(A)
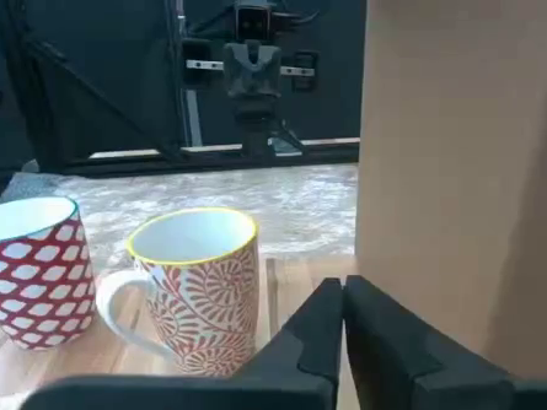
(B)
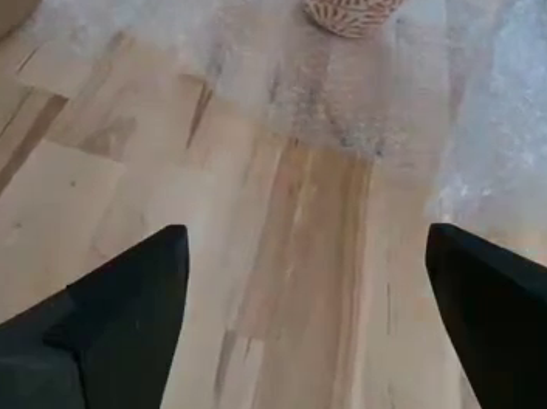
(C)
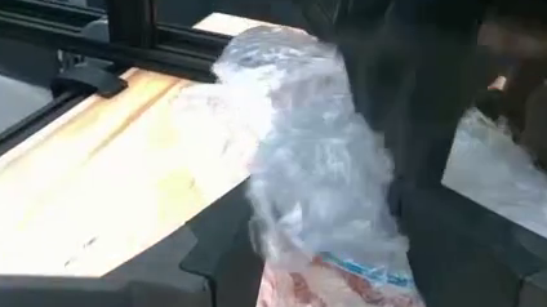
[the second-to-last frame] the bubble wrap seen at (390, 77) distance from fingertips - 26 centimeters
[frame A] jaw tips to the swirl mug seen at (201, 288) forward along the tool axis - 12 centimeters
